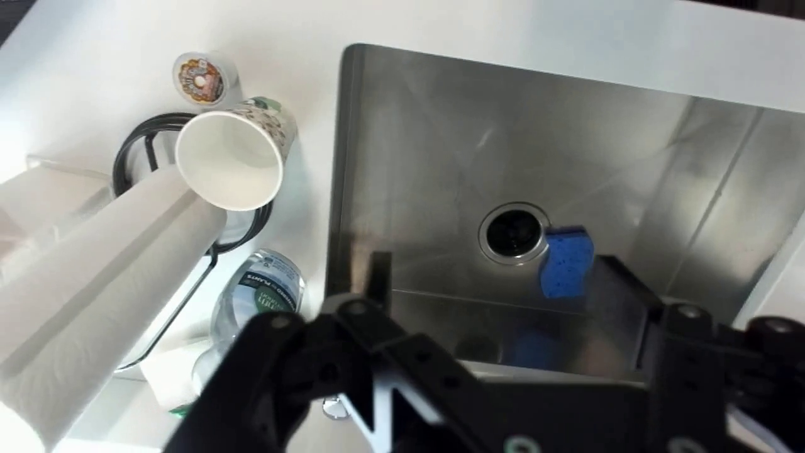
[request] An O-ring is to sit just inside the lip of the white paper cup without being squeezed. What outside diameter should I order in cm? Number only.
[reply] 8.2
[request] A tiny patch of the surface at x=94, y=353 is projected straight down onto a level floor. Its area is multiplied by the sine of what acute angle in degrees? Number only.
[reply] 2
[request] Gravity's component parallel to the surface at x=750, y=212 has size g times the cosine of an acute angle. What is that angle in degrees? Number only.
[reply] 19
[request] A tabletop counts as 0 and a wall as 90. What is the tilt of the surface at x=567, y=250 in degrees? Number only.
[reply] 4
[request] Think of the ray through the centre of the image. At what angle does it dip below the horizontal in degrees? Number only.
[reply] 61
